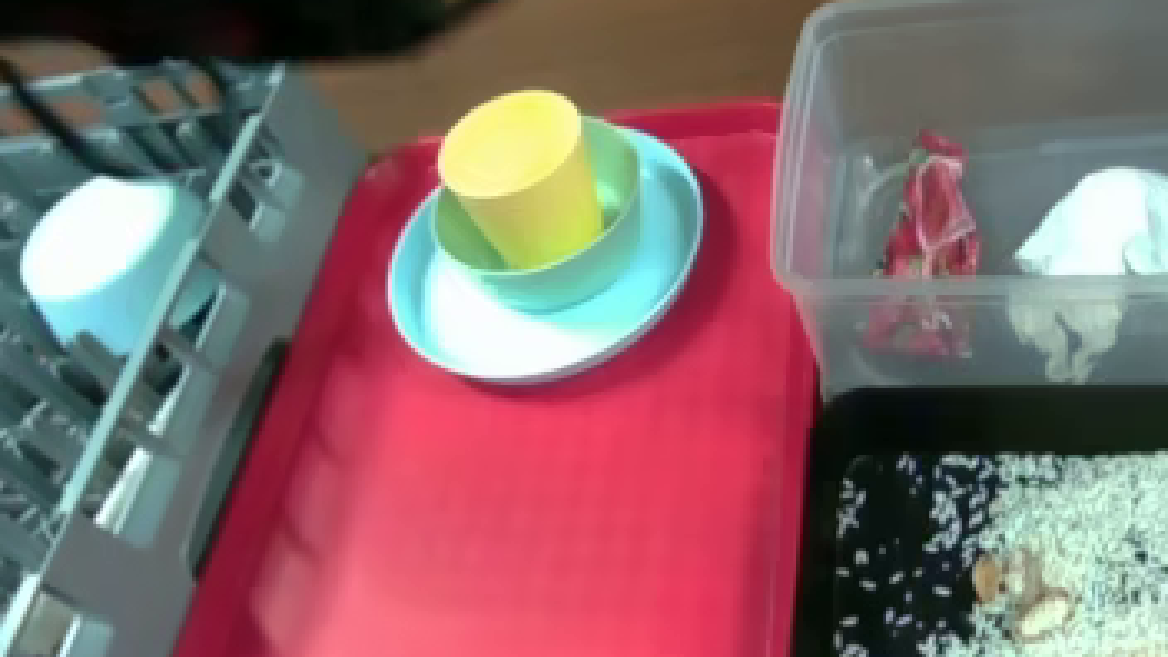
Operator: If the yellow-green cup at 512,157 were knocked directly away from the red wrapper at 934,247, would it slide toward the right or left edge of the picture?
Robot: Left.
Operator: Is the red wrapper at 934,247 closer to the image's right edge than to its left edge?
Robot: Yes.
